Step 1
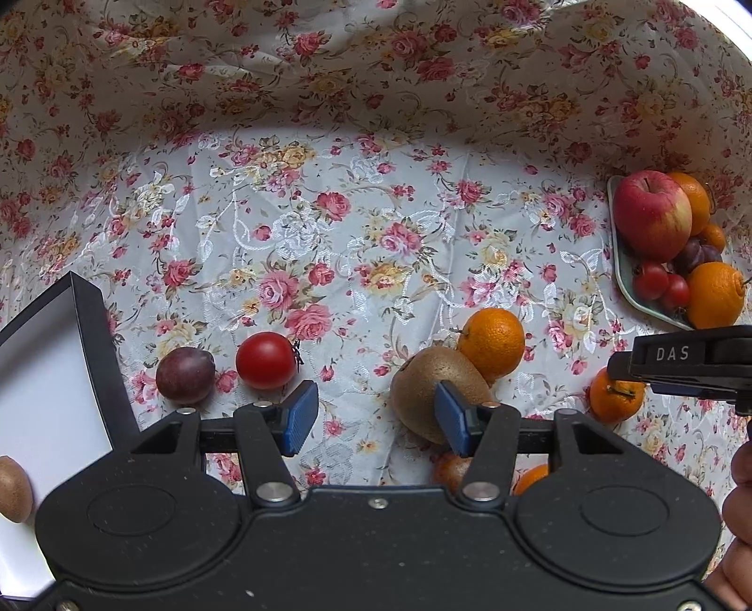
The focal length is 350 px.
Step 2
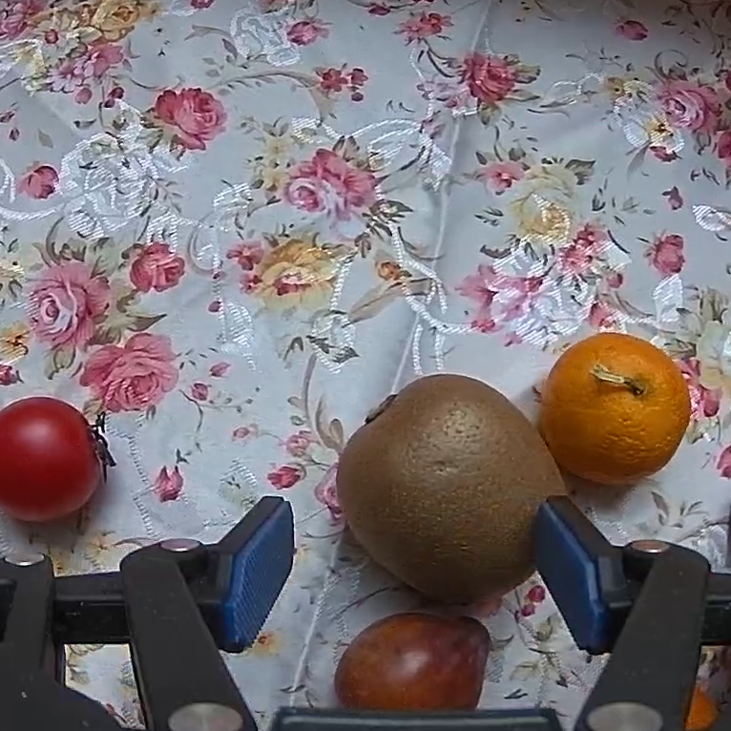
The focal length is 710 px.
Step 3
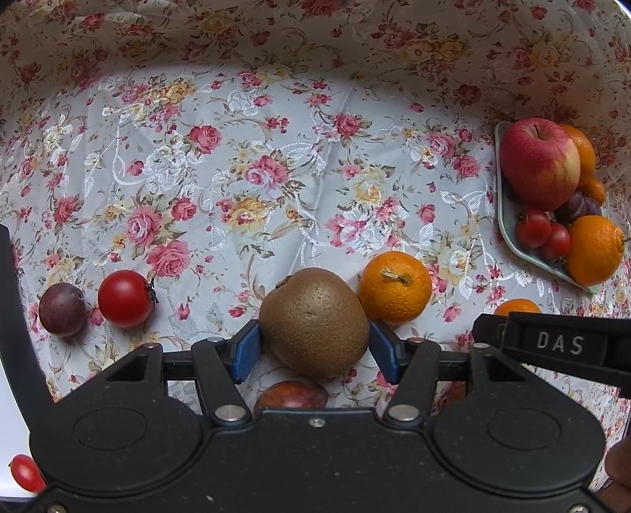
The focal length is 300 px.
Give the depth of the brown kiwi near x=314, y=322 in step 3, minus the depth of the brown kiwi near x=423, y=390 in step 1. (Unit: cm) -4.4
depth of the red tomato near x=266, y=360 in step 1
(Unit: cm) 18.5
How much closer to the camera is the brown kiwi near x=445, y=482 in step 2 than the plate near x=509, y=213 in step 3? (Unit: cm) 6.4
